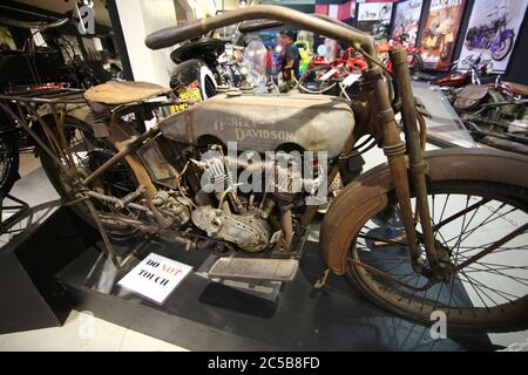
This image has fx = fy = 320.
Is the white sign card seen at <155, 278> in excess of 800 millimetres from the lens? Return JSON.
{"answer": true}
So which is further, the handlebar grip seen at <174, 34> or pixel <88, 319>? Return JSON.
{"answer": "pixel <88, 319>"}
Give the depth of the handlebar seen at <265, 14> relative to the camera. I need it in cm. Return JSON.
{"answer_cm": 66.5}
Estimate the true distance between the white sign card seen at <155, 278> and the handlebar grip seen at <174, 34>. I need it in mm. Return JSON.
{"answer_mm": 836}
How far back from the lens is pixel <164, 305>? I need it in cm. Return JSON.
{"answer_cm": 106.1}
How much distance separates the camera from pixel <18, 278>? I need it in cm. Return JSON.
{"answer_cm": 107.4}
